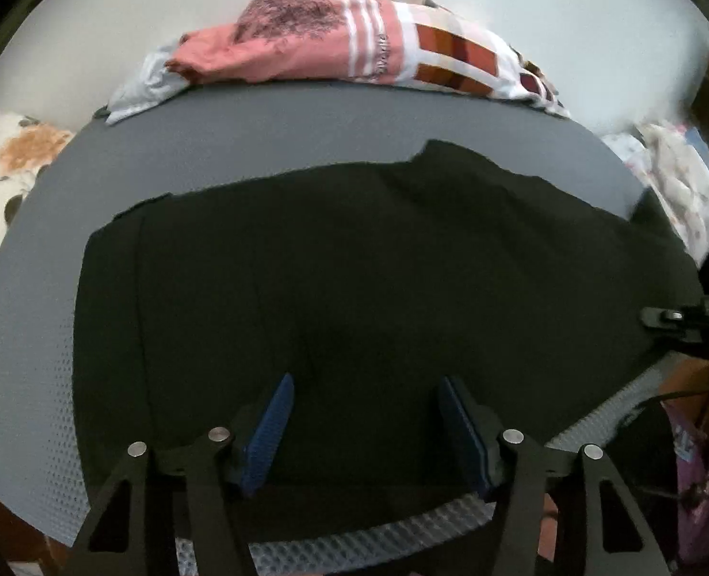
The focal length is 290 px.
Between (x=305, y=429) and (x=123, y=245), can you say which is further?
(x=123, y=245)

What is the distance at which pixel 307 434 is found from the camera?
10.8 cm

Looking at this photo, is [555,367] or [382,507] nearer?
[382,507]

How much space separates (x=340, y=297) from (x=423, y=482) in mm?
92

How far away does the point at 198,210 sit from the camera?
0.534ft

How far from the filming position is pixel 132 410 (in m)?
0.098

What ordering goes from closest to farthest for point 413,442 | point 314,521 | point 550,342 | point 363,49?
point 314,521, point 413,442, point 550,342, point 363,49

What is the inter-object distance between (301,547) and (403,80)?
477mm

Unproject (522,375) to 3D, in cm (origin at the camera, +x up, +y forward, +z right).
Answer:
(-4.4, 12.6, 8.5)

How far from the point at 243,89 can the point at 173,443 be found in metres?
0.419

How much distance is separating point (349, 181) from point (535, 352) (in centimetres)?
15.1

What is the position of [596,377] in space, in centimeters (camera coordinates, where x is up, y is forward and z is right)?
(-5.3, 12.6, 14.6)

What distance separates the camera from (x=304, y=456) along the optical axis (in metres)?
0.102

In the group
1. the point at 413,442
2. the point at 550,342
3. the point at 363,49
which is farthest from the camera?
the point at 363,49

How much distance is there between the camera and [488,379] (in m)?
0.124

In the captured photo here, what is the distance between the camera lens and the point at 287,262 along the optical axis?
147mm

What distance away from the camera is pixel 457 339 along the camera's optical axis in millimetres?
133

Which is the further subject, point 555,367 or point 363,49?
point 363,49

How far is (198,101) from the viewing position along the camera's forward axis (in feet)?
0.988

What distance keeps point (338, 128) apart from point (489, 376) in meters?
0.255

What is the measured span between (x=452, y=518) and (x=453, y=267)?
4.97 inches

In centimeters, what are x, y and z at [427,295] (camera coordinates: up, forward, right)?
(-0.4, 14.4, 3.7)

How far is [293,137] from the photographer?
0.243 meters
